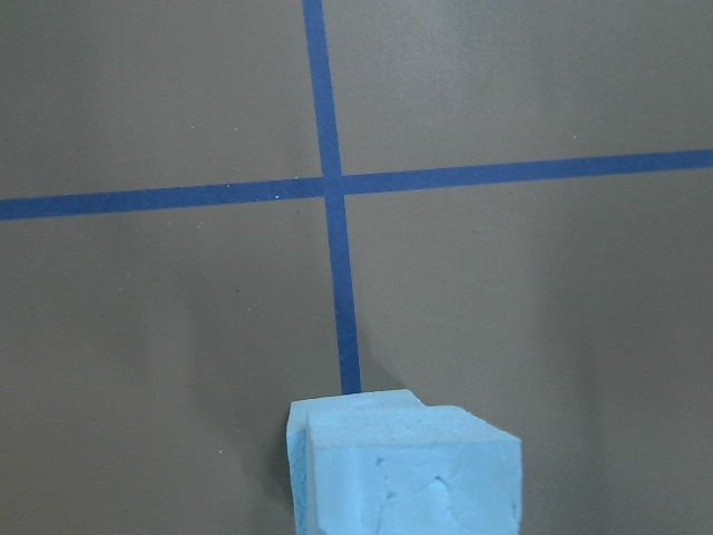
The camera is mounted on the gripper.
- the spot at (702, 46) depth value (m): 0.29
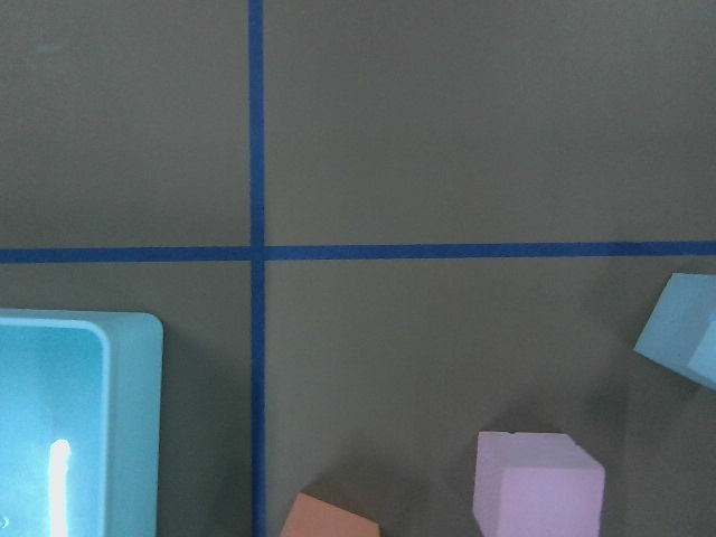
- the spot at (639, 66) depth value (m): 0.36
